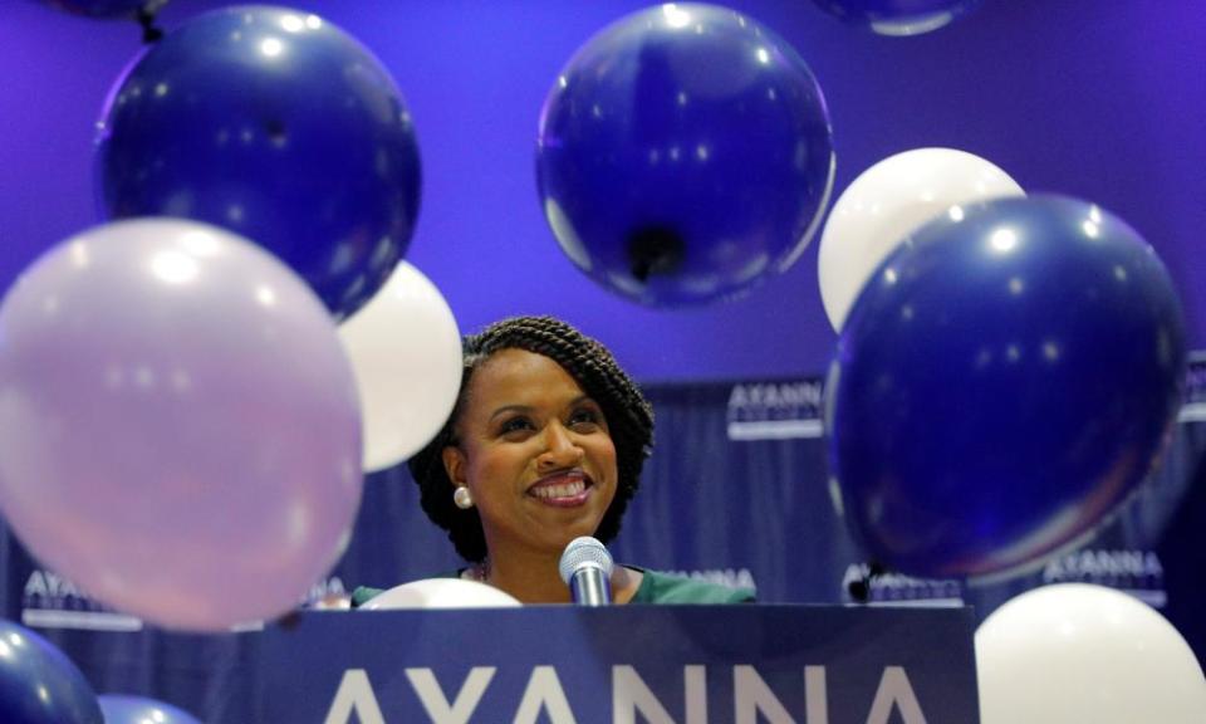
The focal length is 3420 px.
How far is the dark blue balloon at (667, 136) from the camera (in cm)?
282.0
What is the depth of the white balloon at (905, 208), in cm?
322.2
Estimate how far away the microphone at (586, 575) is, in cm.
305.6
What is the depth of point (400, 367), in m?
3.156
